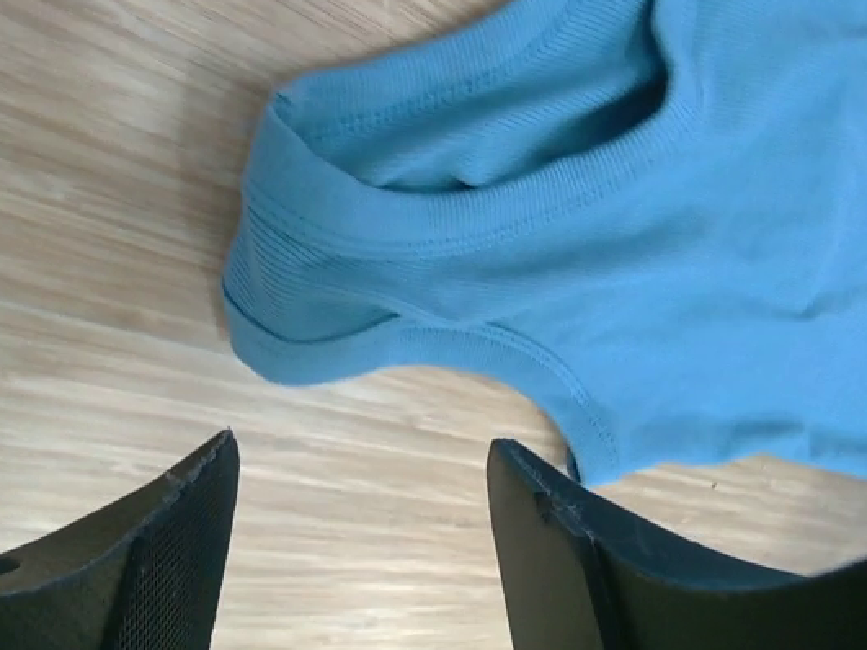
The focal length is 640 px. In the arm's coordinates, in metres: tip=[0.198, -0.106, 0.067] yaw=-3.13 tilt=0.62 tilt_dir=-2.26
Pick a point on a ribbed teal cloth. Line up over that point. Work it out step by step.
Ribbed teal cloth: pixel (614, 200)
Where the gripper would land: (297, 370)
Offset right in the image ≈ 0.113 m
Offset up in the image ≈ 0.044 m
Image right, in the arm's axes = (cos(yaw), sin(yaw)) = (cos(-3.13), sin(-3.13)) = (-1.000, -0.012)
Image up, in the arm's axes = (-sin(yaw), cos(yaw)) = (0.012, -1.000)
Move = offset right × image right + offset up × image up = 0.113 × (-1.000, -0.012) + 0.044 × (0.012, -1.000) = (-0.112, -0.045) m
Goal = tip + move = (0.198, -0.106) + (-0.112, -0.045) = (0.086, -0.151) m
Length of the move = √((-0.112)² + (-0.045)²) = 0.121 m
Lined up already (within 0.02 m)? 0.121 ≥ 0.02, so no
